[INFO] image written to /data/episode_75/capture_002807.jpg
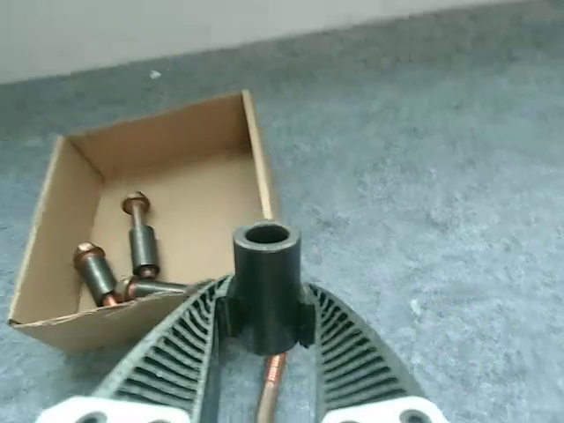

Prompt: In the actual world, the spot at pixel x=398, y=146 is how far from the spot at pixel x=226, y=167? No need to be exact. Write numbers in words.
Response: fourteen centimetres

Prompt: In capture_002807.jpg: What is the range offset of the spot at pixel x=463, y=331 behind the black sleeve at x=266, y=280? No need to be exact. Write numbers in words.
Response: twelve centimetres

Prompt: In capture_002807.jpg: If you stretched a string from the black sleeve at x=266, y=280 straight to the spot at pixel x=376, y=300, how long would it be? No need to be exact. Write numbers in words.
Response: fifteen centimetres

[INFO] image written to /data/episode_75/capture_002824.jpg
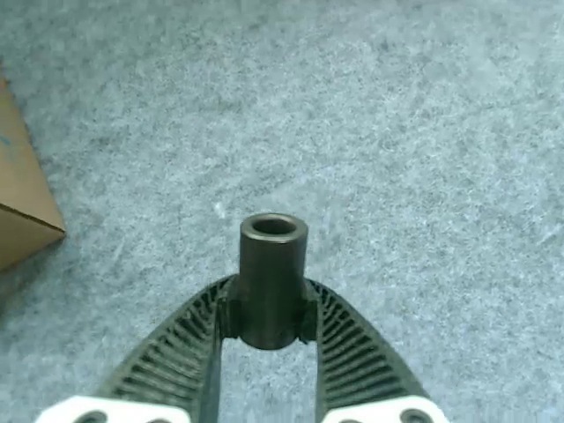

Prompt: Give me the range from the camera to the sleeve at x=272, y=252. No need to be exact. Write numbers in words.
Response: ten centimetres

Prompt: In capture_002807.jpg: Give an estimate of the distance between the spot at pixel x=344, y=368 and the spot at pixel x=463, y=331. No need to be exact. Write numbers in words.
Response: sixteen centimetres

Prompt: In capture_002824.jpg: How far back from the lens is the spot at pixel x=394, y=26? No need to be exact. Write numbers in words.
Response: twenty-three centimetres

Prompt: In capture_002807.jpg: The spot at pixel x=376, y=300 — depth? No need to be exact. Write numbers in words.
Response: twenty-four centimetres

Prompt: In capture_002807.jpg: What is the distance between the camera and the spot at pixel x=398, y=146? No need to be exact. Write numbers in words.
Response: thirty-one centimetres

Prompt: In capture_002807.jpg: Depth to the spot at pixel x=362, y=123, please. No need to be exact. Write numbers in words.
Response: thirty-three centimetres

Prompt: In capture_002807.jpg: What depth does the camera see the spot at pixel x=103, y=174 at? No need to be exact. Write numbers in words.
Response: thirty-four centimetres

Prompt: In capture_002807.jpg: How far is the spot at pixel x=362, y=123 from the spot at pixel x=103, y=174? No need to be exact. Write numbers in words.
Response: twenty-two centimetres

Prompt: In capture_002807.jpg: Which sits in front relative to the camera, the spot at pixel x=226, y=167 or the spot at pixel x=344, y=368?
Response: the spot at pixel x=344, y=368

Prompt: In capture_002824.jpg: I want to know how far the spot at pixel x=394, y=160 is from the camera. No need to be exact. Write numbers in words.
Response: twenty centimetres

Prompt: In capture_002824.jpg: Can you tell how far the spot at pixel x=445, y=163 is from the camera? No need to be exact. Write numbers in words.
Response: twenty centimetres

